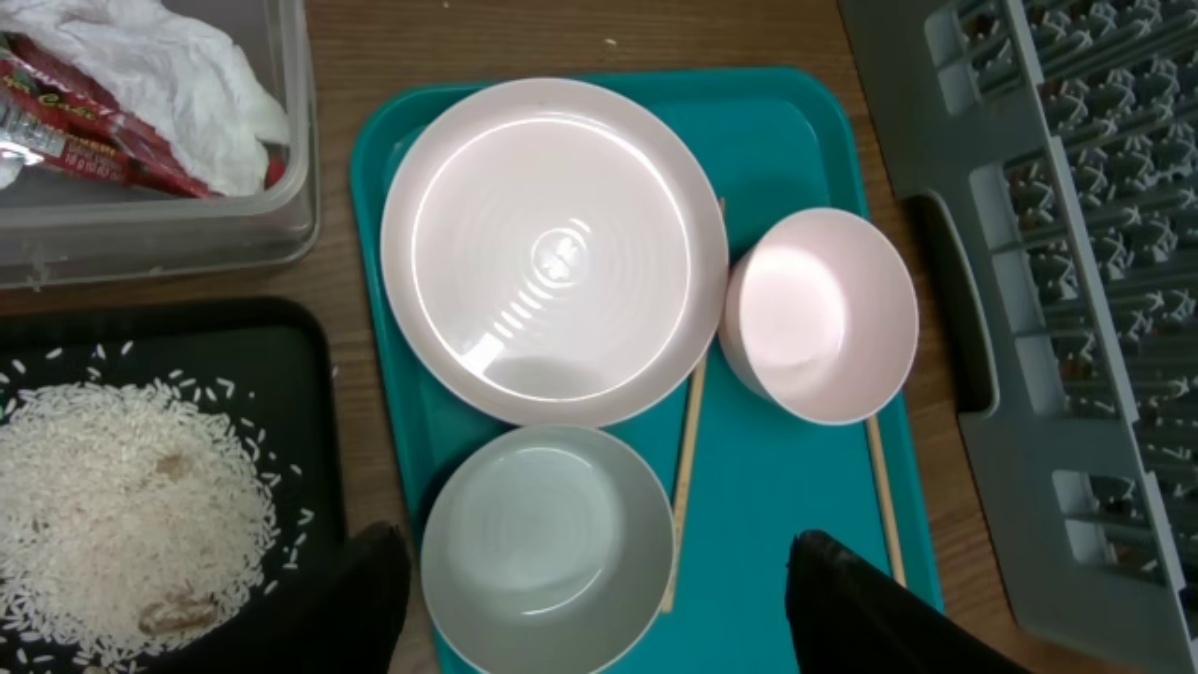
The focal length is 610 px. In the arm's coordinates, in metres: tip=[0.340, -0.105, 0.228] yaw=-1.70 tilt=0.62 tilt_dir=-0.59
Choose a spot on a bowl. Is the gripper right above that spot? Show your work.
Bowl: pixel (820, 311)
Going straight down, the gripper lands at: (462, 440)
Offset right in the picture ≈ 0.215 m
Offset up in the picture ≈ 0.076 m
Picture right, in the arm's axes = (cos(yaw), sin(yaw)) = (cos(-1.70), sin(-1.70)) = (-0.129, -0.992)
Picture up, in the arm's axes = (-sin(yaw), cos(yaw)) = (0.992, -0.129)
Move = offset right × picture right + offset up × picture up = 0.215 × (-0.129, -0.992) + 0.076 × (0.992, -0.129) = (0.048, -0.223) m
Target = tip + move = (0.340, -0.105) + (0.048, -0.223) = (0.388, -0.328) m
Distance to move = √(0.048² + (-0.223)²) = 0.228 m
Lined up (within 0.02 m)? 0.228 ≥ 0.02, so no
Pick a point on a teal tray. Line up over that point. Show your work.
Teal tray: pixel (783, 476)
Going straight down, the gripper lands at: (462, 440)
Offset right in the picture ≈ 0.193 m
Offset up in the picture ≈ -0.024 m
Picture right, in the arm's axes = (cos(yaw), sin(yaw)) = (cos(-1.70), sin(-1.70)) = (-0.129, -0.992)
Picture up, in the arm's axes = (-sin(yaw), cos(yaw)) = (0.992, -0.129)
Move = offset right × picture right + offset up × picture up = 0.193 × (-0.129, -0.992) + (-0.024) × (0.992, -0.129) = (-0.049, -0.188) m
Target = tip + move = (0.340, -0.105) + (-0.049, -0.188) = (0.291, -0.293) m
Distance to move = √((-0.049)² + (-0.188)²) = 0.194 m
Lined up already (within 0.02 m)? 0.194 ≥ 0.02, so no
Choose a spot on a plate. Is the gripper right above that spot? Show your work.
Plate: pixel (555, 242)
Going straight down, the gripper lands at: (462, 440)
Offset right in the picture ≈ 0.047 m
Offset up in the picture ≈ 0.108 m
Picture right, in the arm's axes = (cos(yaw), sin(yaw)) = (cos(-1.70), sin(-1.70)) = (-0.129, -0.992)
Picture up, in the arm's axes = (-sin(yaw), cos(yaw)) = (0.992, -0.129)
Move = offset right × picture right + offset up × picture up = 0.047 × (-0.129, -0.992) + 0.108 × (0.992, -0.129) = (0.101, -0.061) m
Target = tip + move = (0.340, -0.105) + (0.101, -0.061) = (0.441, -0.166) m
Distance to move = √(0.101² + (-0.061)²) = 0.118 m
Lined up (within 0.02 m)? 0.118 ≥ 0.02, so no
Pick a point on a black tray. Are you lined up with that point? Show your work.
Black tray: pixel (251, 343)
Going straight down, the gripper lands at: (462, 440)
Offset right in the picture ≈ -0.100 m
Offset up in the picture ≈ 0.048 m
Picture right, in the arm's axes = (cos(yaw), sin(yaw)) = (cos(-1.70), sin(-1.70)) = (-0.129, -0.992)
Picture up, in the arm's axes = (-sin(yaw), cos(yaw)) = (0.992, -0.129)
Move = offset right × picture right + offset up × picture up = -0.100 × (-0.129, -0.992) + 0.048 × (0.992, -0.129) = (0.061, 0.093) m
Target = tip + move = (0.340, -0.105) + (0.061, 0.093) = (0.401, -0.012) m
Distance to move = √(0.061² + 0.093²) = 0.111 m
Lined up (within 0.02 m)? 0.111 ≥ 0.02, so no
